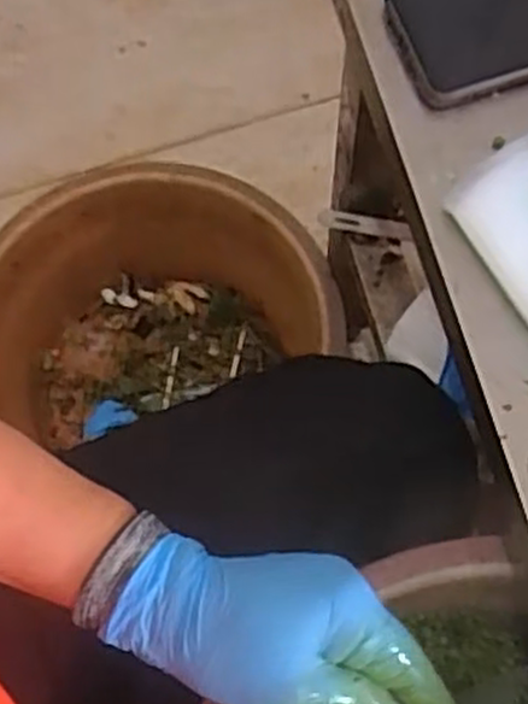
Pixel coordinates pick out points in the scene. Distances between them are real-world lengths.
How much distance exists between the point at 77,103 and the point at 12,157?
9.6 cm

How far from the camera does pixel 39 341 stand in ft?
2.983

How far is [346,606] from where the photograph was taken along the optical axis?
13.30 inches

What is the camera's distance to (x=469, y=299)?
42.5cm

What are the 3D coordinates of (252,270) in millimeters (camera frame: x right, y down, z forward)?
(-12, -73, 876)

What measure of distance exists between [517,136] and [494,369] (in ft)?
0.401

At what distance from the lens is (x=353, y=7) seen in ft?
1.630

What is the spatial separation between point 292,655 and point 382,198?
0.454 meters

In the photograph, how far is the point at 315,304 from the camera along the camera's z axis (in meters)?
0.835

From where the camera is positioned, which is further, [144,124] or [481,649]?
[144,124]

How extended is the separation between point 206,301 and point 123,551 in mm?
606

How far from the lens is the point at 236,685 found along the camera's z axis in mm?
326

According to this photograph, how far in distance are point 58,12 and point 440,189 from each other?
818mm

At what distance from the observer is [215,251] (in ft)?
2.893

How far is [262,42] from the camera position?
3.689 ft

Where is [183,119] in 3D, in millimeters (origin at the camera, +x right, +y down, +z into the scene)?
(-92, -254, 1051)

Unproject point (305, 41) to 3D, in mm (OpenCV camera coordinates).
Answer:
(47, -359, 1130)

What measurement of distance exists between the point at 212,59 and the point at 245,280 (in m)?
0.335

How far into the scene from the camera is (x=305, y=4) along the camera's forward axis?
45.22 inches
